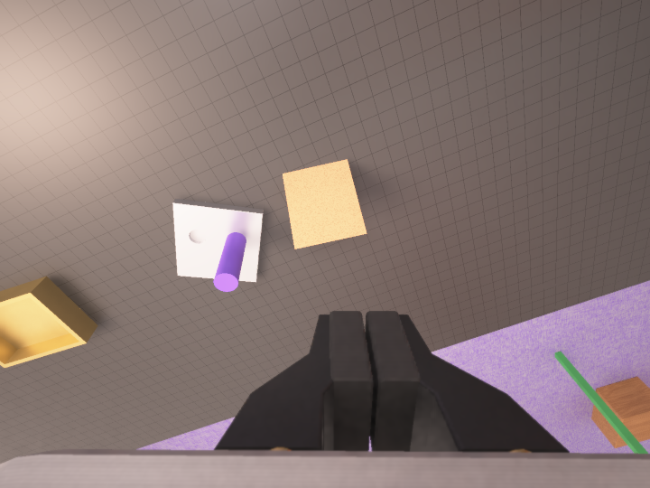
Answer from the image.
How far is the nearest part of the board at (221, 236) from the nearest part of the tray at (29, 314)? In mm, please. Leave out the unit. 118
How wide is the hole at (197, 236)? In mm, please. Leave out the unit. 15
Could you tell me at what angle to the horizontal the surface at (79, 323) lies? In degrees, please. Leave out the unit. 90
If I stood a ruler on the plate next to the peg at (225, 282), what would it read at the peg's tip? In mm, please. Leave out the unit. 60
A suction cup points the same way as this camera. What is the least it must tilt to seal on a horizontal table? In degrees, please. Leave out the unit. 34
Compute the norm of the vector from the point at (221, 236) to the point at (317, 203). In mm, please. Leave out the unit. 97
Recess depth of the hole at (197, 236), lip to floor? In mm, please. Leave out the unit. 4
